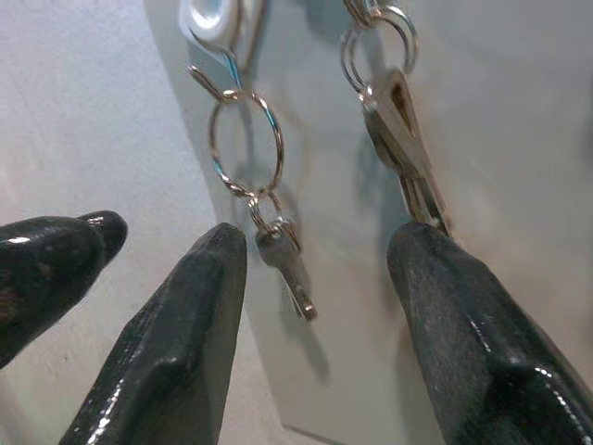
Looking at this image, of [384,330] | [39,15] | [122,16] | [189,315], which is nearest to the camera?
[189,315]

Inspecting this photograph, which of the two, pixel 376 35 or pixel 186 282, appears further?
pixel 376 35

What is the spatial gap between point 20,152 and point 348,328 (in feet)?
1.157

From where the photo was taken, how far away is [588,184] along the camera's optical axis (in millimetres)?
80

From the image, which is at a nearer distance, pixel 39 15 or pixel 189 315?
pixel 189 315

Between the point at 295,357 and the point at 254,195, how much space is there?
0.073 metres

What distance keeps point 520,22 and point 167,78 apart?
136 millimetres

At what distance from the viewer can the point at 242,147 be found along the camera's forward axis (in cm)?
14.5

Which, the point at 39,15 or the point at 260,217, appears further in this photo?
the point at 39,15

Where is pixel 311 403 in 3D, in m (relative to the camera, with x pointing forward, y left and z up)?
(0.166, -0.007, -0.083)

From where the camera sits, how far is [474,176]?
0.308 feet

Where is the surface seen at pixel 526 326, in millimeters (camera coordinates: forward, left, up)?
(62, -38, -18)

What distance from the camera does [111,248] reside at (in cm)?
15.6

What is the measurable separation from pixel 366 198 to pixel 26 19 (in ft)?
0.887

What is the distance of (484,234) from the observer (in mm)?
94

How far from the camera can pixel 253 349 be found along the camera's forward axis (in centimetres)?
18.5

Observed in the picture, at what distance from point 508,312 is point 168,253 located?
188 millimetres

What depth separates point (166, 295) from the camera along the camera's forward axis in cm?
6.8

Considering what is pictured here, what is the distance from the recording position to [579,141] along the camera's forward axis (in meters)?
0.079

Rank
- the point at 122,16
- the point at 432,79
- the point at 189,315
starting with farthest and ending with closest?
the point at 122,16, the point at 432,79, the point at 189,315

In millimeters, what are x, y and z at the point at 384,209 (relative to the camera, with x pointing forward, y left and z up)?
(111, -26, 2)

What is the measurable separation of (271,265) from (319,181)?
0.039 metres

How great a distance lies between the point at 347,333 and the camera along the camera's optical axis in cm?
13.6
